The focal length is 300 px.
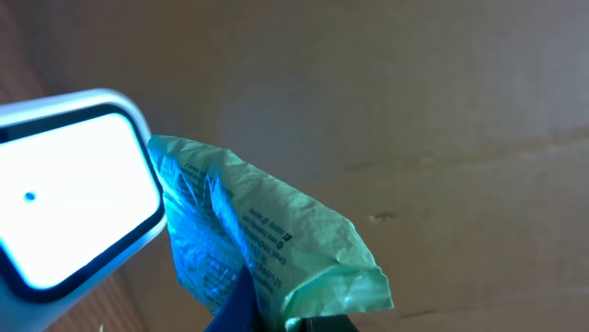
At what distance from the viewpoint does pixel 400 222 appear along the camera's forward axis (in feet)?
0.784

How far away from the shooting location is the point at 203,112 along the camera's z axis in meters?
0.231

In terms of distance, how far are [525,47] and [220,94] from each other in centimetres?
21.9

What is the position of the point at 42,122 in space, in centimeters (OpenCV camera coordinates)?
(-10.6, -1.8, 12.6)

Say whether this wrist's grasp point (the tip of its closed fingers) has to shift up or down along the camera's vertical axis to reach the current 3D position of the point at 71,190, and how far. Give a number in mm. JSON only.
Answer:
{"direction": "up", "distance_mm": 23}

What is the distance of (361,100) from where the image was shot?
0.221 meters

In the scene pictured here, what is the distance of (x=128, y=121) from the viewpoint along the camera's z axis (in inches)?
6.44

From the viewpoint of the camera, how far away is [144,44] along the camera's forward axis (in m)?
0.225

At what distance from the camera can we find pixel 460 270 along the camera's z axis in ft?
0.802

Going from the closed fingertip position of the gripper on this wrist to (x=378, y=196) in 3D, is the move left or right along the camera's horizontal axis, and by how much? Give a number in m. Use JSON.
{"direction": "right", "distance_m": 0.069}

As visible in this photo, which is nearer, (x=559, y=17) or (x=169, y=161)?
(x=169, y=161)

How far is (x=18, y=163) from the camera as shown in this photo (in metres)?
0.117

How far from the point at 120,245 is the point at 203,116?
11.4 centimetres

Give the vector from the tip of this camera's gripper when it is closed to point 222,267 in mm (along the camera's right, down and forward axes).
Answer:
(-24, 1, 9)

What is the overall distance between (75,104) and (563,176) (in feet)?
1.043

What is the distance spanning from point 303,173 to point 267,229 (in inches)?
6.22

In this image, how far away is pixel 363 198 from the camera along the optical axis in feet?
0.777

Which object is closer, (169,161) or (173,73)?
(169,161)

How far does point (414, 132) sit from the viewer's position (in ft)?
0.729

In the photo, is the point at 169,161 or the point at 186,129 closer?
the point at 169,161

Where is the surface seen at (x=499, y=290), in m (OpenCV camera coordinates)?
(0.173, 0.105, 0.246)

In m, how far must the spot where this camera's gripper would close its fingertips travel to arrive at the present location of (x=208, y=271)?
0.034

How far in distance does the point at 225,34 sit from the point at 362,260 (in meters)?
0.199

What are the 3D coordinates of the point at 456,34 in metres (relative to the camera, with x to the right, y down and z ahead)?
(0.115, -0.090, 0.206)

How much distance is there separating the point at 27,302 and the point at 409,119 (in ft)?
0.764
